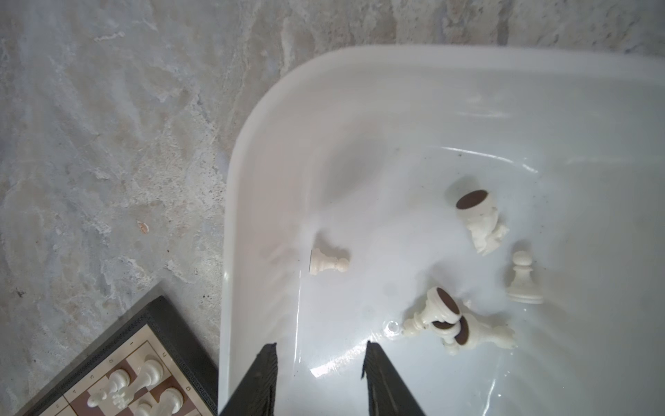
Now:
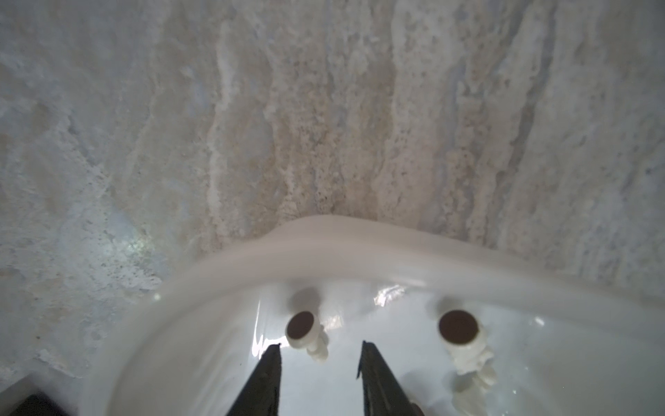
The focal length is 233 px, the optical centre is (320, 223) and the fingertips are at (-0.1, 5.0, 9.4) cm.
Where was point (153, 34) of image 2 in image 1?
[245, 35]
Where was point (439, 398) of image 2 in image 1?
[467, 287]
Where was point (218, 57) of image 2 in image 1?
[282, 40]
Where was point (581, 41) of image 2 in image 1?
out of view
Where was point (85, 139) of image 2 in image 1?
[206, 107]
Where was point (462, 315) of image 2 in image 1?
[475, 192]
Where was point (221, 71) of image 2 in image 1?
[283, 47]
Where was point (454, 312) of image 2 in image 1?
[471, 193]
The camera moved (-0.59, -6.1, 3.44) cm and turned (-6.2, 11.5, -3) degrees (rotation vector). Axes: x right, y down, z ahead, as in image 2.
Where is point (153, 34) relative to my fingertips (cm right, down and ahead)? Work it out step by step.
In image 1: (245, 35)
Lens distortion: small, but non-square pixels can throw off triangulation
Estimated depth ≈ 8.4 cm
Right of the camera ≈ -6.0 cm
Down from the camera ≈ -6.4 cm
Offset = (right, down, depth) - fingertips = (-6.0, -6.4, 8.4) - (-0.1, 5.0, 9.4) = (-5.9, -11.4, -1.0) cm
Between the fingers? no
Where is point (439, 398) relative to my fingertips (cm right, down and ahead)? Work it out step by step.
In image 1: (467, 287)
Lens distortion: small
With the camera's turn undone = (467, 287) rotated by (6.2, -11.5, 3) degrees = (403, 261)
Parallax in y = 261 - 398 = -137 px
Pixels from centre = 261 - 223 = 38 px
Depth = (focal length · move down - pixels from centre · move ahead) / parallax = (233 · (-6.1) - 38 · 3.44) / (-137) = (-1421.3 - 130.72) / (-137) = -1552.02 / (-137) = 11.3 cm
Right of the camera ≈ 5.8 cm
Down from the camera ≈ 7.9 cm
Offset = (right, down, depth) - fingertips = (5.8, 7.9, 11.3) - (-0.1, 5.0, 9.4) = (5.9, 2.9, 1.9) cm
Between the fingers? no
